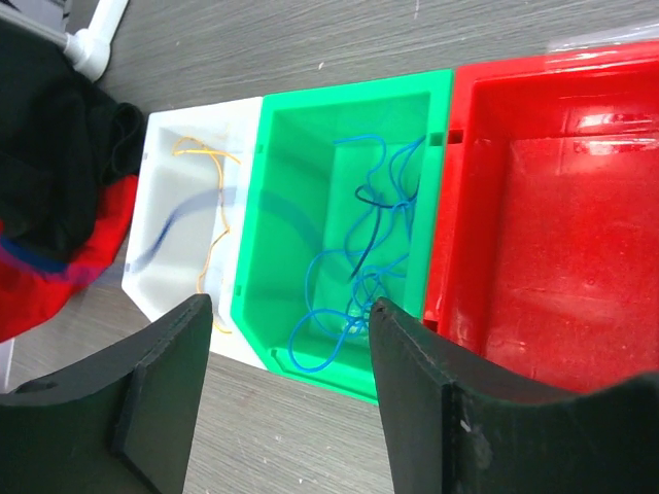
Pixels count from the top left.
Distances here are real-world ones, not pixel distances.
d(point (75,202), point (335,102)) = 0.344 meters.
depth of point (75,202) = 0.456 meters.
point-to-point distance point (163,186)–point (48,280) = 0.254 meters.
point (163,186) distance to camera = 0.349 meters.
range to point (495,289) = 0.267 meters.
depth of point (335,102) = 0.252 meters.
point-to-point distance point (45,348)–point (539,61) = 0.609 meters.
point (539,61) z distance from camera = 0.196 meters.
